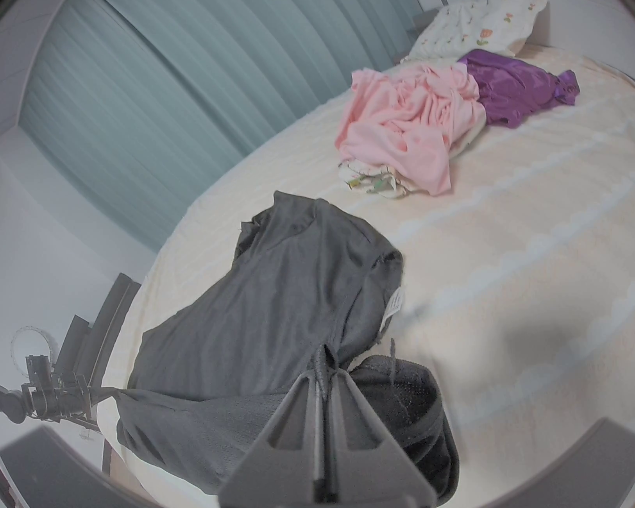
How far is point [258, 306] from where the picture was taken, in cm? Digits only. 22.7
How far is point [348, 317] from where the picture was taken, in cm? Digits only. 15.6
How far is point [248, 251] from where the picture was taken, in cm? Digits only. 31.4
How far is point [269, 88] from where the picture was taken, in cm? Digits only. 111.0
How far is point [226, 112] from where the picture was taken, in cm? Digits only. 118.8
